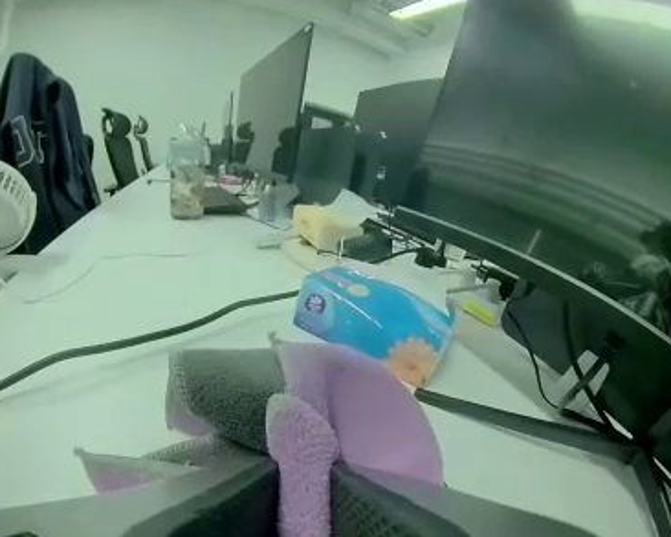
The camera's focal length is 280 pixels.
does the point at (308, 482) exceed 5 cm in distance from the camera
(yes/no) yes
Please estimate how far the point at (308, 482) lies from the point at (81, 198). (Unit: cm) 99.0 cm
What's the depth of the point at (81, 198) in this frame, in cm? 65.6 cm
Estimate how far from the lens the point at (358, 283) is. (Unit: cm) 25.9 cm
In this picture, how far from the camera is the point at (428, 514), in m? 0.052 m
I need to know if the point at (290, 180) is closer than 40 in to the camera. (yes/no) yes
